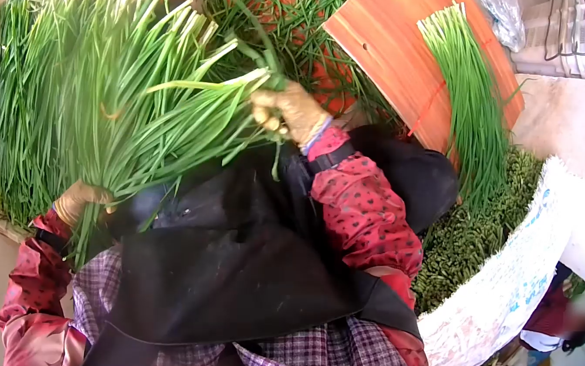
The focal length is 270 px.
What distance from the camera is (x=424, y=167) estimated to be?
416 mm

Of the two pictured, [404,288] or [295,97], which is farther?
[295,97]

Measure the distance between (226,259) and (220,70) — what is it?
1.884 ft

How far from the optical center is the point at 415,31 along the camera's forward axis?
0.44 metres

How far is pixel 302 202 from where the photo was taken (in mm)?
477

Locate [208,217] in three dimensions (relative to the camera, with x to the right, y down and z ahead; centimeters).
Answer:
(-12.0, 5.2, 37.1)

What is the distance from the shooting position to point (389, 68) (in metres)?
0.46

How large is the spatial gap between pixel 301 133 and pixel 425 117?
0.31 meters

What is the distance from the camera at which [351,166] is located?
0.36 metres

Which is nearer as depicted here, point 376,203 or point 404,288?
point 404,288

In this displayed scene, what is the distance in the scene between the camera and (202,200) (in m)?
0.38

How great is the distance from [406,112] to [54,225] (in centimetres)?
66.6

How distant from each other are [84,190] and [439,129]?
684 millimetres

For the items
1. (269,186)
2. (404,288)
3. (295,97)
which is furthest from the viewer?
(269,186)

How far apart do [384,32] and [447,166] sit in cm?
27.1

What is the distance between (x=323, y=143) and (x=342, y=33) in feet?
0.76

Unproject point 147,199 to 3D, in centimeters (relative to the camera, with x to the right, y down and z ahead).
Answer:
(-23.2, 3.2, 38.7)

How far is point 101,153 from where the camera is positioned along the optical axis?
313mm

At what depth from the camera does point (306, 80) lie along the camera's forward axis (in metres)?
0.70

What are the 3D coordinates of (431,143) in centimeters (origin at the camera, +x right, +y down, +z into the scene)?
(31.4, -7.7, 53.3)

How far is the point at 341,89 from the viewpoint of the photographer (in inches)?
28.93

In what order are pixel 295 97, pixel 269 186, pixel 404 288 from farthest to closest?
pixel 269 186, pixel 295 97, pixel 404 288
